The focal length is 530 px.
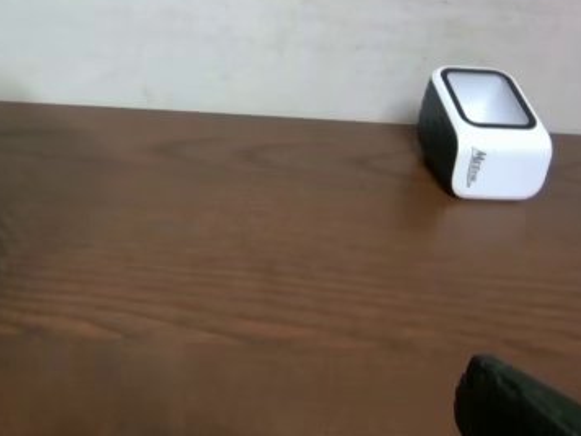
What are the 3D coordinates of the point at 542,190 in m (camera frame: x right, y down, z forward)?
(0.237, -0.027, 0.550)

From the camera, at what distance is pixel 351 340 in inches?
13.52

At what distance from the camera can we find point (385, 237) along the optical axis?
441 millimetres

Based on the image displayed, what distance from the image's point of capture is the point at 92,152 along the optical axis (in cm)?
48.1

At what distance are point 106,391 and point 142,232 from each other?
14.4cm

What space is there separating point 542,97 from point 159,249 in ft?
1.604

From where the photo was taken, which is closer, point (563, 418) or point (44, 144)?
point (563, 418)

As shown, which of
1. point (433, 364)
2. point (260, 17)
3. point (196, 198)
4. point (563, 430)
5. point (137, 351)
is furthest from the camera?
point (260, 17)

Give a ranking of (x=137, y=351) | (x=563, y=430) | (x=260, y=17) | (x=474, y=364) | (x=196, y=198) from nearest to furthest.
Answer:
(x=563, y=430), (x=474, y=364), (x=137, y=351), (x=196, y=198), (x=260, y=17)

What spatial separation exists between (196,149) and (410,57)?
25.6cm

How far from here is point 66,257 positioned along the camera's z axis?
0.359 meters

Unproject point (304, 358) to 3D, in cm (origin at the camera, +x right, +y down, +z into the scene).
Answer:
(0.7, 8.3, 32.4)

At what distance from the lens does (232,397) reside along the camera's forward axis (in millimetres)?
292

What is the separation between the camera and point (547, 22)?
597 millimetres

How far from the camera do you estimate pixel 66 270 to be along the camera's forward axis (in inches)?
13.71

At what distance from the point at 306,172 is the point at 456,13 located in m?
0.239

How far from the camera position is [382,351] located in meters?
0.341

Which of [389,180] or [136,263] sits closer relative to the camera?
[136,263]

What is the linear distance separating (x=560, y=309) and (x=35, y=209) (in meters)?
0.394

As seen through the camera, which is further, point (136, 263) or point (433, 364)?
point (136, 263)

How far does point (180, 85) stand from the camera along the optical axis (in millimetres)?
567

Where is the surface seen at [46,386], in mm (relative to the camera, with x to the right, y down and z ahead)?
(-132, 92, 274)

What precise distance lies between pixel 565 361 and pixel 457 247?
0.114 m
